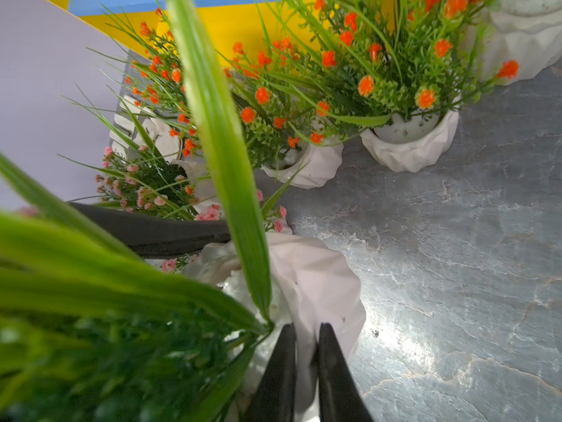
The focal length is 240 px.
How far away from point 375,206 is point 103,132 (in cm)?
66.0

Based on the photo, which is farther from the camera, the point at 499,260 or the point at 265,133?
the point at 499,260

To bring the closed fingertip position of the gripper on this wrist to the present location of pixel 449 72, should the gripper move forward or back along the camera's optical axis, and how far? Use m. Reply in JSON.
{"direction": "forward", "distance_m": 0.028}

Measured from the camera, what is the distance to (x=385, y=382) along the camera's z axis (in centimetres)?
25.9

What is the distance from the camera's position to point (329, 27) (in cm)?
13.8

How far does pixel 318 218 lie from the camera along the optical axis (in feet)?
1.015

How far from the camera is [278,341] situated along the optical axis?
8.8 cm

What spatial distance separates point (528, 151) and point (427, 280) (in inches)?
5.84

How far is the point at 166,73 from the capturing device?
23.4 centimetres

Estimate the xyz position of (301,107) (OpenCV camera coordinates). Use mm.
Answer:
(16, -69, 167)

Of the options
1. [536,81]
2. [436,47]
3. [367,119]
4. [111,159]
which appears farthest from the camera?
[111,159]

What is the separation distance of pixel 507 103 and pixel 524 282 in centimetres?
16.0

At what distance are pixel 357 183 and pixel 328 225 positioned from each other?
62mm

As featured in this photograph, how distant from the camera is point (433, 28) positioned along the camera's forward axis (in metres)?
0.114

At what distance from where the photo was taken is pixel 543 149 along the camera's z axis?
19.3 cm

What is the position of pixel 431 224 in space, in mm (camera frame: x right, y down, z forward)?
(162, 14, 239)

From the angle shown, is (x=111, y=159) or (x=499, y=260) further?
(x=111, y=159)

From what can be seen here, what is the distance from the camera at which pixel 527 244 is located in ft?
0.647

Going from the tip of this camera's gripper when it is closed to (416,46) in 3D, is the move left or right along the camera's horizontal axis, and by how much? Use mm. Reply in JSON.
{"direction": "right", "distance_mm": 65}

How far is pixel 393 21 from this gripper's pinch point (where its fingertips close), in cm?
16.6

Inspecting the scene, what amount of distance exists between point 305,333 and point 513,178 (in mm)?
251

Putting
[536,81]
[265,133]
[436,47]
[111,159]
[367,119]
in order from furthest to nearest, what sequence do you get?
[111,159] > [536,81] > [265,133] > [367,119] > [436,47]

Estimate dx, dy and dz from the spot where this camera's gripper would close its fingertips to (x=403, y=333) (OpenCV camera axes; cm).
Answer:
(12.6, 7.7, 15.5)

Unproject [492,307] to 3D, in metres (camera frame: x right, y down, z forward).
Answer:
(0.204, 0.086, 0.210)

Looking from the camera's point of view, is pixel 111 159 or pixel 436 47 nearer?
pixel 436 47

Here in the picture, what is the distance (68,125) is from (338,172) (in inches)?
24.30

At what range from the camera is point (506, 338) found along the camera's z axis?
0.203 meters
